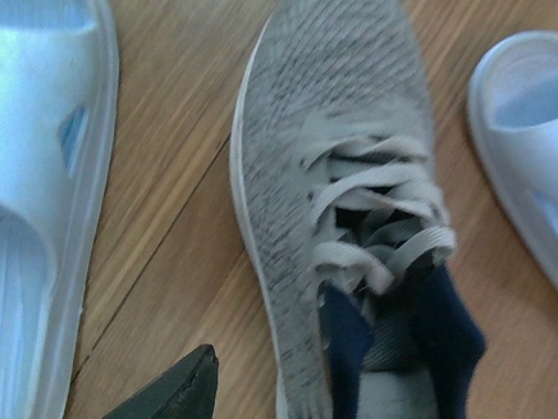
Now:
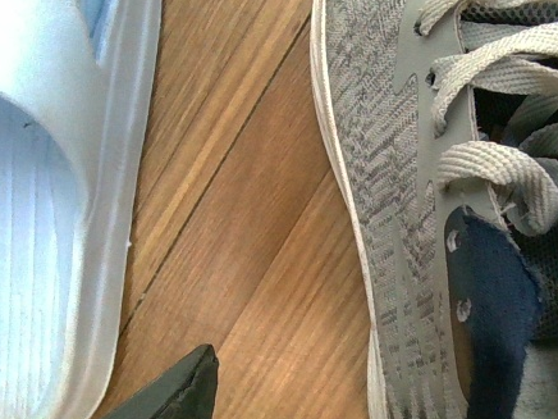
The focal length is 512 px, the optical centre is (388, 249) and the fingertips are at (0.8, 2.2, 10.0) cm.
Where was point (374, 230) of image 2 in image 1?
[276, 294]
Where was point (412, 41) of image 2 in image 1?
[299, 171]
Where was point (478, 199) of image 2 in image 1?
[334, 275]
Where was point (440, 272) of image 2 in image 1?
[315, 320]
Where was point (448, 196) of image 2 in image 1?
[318, 273]
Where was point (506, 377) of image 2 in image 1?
[348, 379]
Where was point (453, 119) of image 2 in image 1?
[322, 225]
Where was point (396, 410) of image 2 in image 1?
out of view
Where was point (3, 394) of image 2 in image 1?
out of view
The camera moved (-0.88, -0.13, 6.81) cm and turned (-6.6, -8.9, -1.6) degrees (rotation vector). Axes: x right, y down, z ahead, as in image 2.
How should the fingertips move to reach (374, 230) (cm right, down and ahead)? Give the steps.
In image 1: (276, 294)
Lens distortion: small
Corrected for the turn = (276, 294) rotated by (6.6, 8.9, 1.6) degrees = (357, 232)
Shift in x = 357 - 374 = -17 px
Pixels from centre = 357 - 388 = -31 px
Depth = (focal length * move right - pixels from centre * move ahead) / shift = (512 * (-0.88) - (-31) * 6.81) / (-17) = (-450.56 - (-211.11)) / (-17) = -239.45 / (-17) = 14.1 cm
Right of the camera = (x - centre x) * depth / focal length = (374 - 388) * 14.1 / 512 = -0.4 cm
Down from the camera = (y - centre y) * depth / focal length = (230 - 249) * 14.1 / 512 = -0.5 cm
From the fingertips = (right, down, depth) - fingertips = (-0.4, -0.5, 14.1) - (0.8, 2.2, 10.0) = (-1.2, -2.7, 4.1) cm
Between the fingers? no
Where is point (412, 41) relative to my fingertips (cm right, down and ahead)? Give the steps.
In image 1: (299, 171)
Lens distortion: small
Corrected for the turn = (299, 171) rotated by (6.6, 8.9, 1.6) degrees = (381, 109)
Shift in y = 109 - 41 = 68 px
Pixels from centre = 109 - 249 = -140 px
Depth = (focal length * move down - pixels from centre * move ahead) / shift = (512 * (-0.13) - (-140) * 6.81) / 68 = (-66.56 - (-953.4)) / 68 = 886.84 / 68 = 13.0 cm
Right of the camera = (x - centre x) * depth / focal length = (412 - 388) * 13.0 / 512 = 0.6 cm
Down from the camera = (y - centre y) * depth / focal length = (41 - 249) * 13.0 / 512 = -5.3 cm
From the fingertips = (right, down, depth) - fingertips = (0.6, -5.3, 13.0) - (0.8, 2.2, 10.0) = (-0.2, -7.5, 3.0) cm
Between the fingers? no
